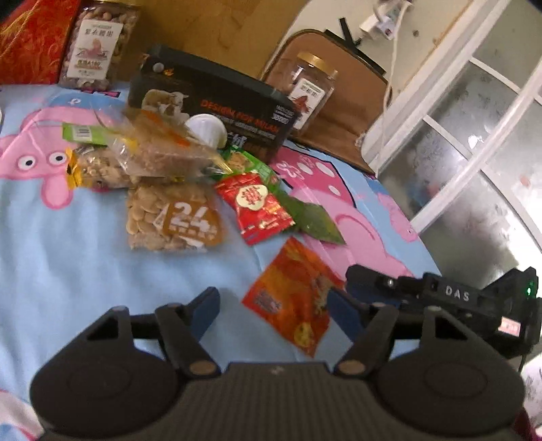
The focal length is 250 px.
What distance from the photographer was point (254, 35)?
0.39 meters

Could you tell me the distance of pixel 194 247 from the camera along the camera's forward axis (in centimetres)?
15.8

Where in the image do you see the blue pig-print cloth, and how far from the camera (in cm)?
[68,258], 11.1 cm

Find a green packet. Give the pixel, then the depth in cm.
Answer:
(313, 221), 26.8 cm

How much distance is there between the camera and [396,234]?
1.370ft

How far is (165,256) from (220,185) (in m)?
0.10

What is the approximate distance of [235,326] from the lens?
5.93 inches

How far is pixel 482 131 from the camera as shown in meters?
0.46

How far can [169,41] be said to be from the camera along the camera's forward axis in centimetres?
33.4

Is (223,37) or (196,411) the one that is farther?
(223,37)

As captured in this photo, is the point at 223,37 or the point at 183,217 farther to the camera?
the point at 223,37

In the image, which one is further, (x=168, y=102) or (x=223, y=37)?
(x=223, y=37)

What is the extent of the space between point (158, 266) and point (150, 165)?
0.07m

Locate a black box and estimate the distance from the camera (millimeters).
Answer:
(217,105), 245 millimeters

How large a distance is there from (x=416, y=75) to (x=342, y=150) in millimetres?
357

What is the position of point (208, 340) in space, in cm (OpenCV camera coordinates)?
(-4.0, 6.3, 13.4)

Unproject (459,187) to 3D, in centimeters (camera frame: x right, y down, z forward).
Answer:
(44.4, -11.1, 49.1)

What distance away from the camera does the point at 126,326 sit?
0.237ft

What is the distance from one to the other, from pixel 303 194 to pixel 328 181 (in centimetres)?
10.0

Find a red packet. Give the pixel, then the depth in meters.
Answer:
[254,207], 0.210 meters

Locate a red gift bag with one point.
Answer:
(27,41)

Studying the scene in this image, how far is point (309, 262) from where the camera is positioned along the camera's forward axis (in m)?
0.22

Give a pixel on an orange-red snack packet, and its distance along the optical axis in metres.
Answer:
(293, 299), 0.182 metres
